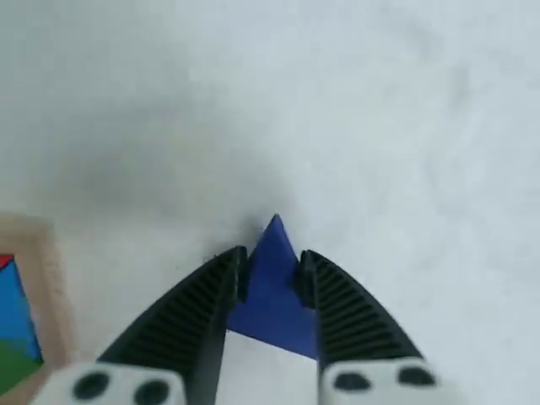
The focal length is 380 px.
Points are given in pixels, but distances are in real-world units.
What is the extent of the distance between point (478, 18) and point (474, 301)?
93mm

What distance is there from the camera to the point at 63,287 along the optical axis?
0.141 m

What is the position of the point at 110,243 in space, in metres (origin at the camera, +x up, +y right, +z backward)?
(-0.014, -0.059, -0.133)

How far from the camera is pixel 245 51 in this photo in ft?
0.333

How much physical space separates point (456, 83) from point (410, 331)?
91 millimetres

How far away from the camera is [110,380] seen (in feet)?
0.238

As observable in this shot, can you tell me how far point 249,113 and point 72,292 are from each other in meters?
0.098

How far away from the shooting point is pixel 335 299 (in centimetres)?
10.1

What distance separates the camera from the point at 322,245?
129 millimetres

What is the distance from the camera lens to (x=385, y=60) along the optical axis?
0.101 meters

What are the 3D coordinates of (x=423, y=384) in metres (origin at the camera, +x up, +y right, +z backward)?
(-0.035, 0.028, -0.074)

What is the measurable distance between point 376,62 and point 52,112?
0.307ft

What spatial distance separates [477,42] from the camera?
98 mm

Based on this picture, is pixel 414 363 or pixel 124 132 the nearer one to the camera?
pixel 414 363

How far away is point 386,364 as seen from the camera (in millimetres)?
78

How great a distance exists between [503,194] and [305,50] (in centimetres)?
7.4

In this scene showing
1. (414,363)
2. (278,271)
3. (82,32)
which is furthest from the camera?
(278,271)

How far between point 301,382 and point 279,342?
36mm

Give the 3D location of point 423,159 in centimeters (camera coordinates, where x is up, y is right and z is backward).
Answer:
(1.3, 4.2, -11.3)

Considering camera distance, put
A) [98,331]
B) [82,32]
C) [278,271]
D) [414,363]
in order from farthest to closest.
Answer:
1. [98,331]
2. [278,271]
3. [82,32]
4. [414,363]

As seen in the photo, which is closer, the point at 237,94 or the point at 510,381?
the point at 237,94

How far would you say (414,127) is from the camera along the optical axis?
10.9 centimetres

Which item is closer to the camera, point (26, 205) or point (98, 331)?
point (26, 205)
